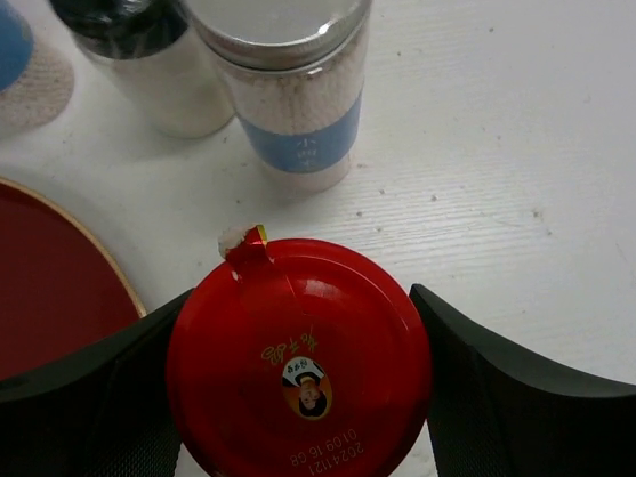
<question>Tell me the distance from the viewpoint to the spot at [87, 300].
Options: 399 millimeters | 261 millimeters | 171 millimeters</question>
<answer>261 millimeters</answer>
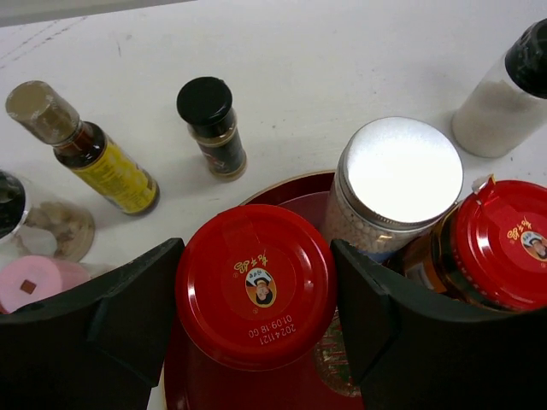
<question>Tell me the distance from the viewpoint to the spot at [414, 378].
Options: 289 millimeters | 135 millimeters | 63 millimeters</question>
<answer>63 millimeters</answer>
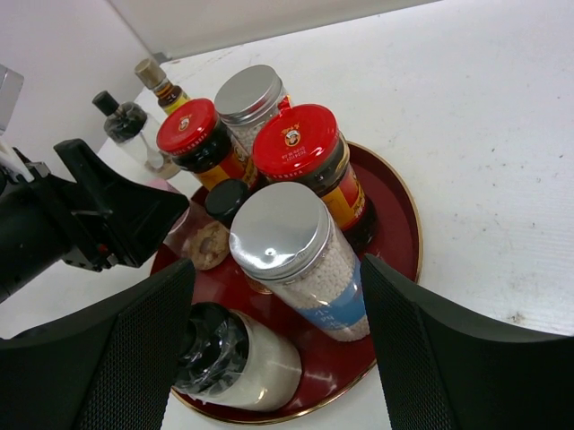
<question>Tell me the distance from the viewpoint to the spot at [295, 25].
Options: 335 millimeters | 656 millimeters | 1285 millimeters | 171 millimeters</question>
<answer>656 millimeters</answer>
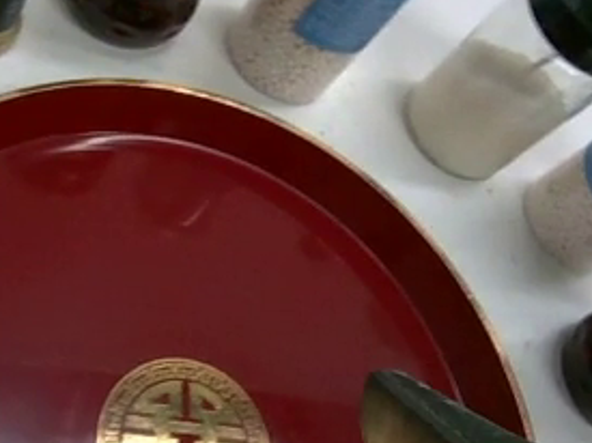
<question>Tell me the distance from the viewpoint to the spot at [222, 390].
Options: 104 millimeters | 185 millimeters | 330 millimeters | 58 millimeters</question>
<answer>330 millimeters</answer>
